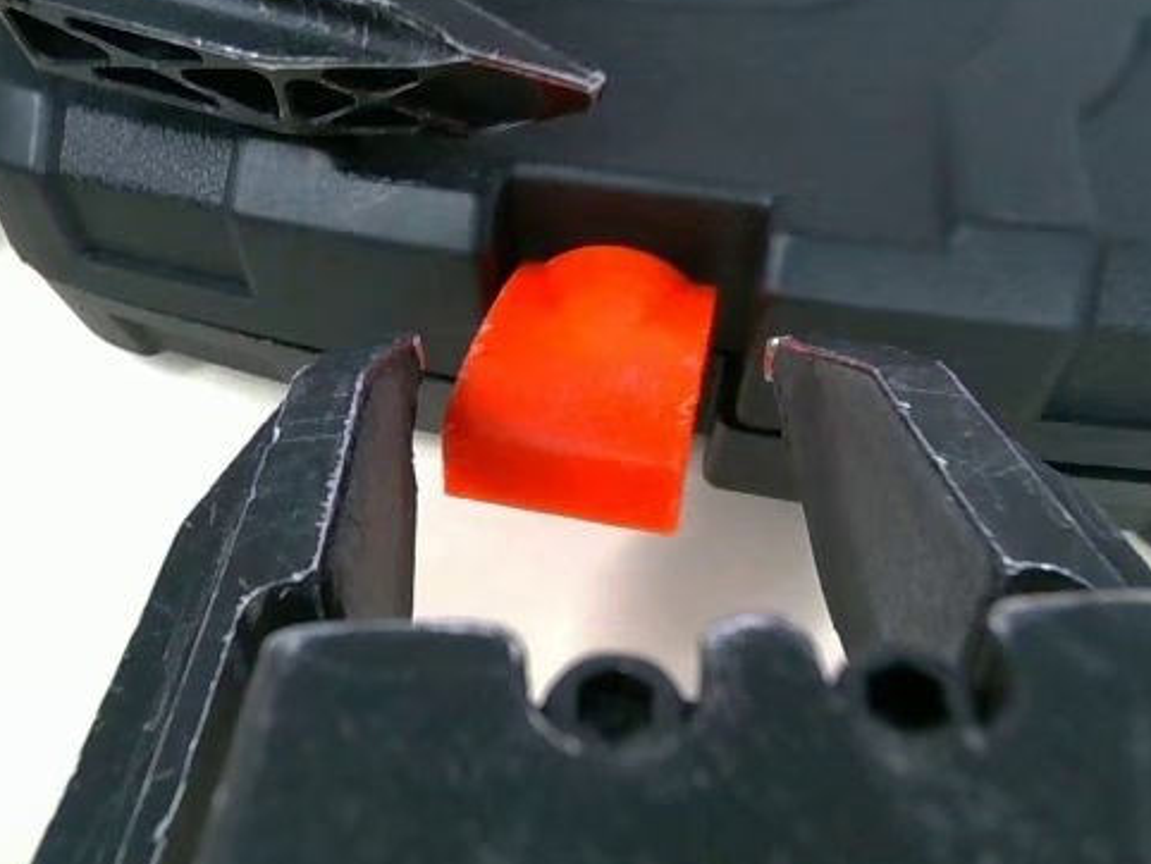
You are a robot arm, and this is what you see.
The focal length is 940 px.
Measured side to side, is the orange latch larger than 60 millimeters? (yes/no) No.
